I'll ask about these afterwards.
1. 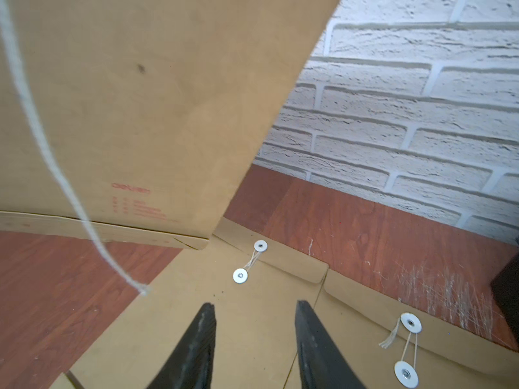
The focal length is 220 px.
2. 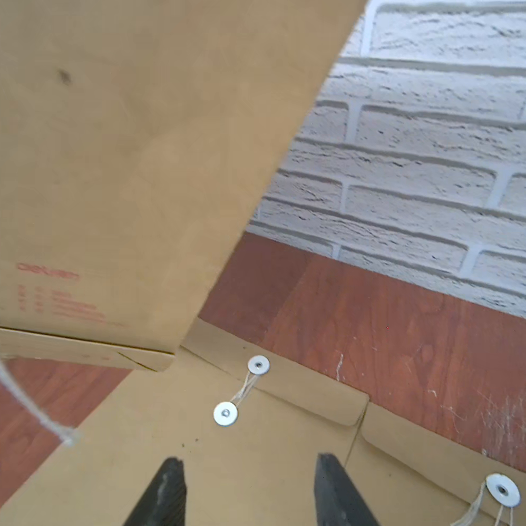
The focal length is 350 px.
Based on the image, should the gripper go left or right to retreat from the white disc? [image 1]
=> left
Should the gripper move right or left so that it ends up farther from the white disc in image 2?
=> left
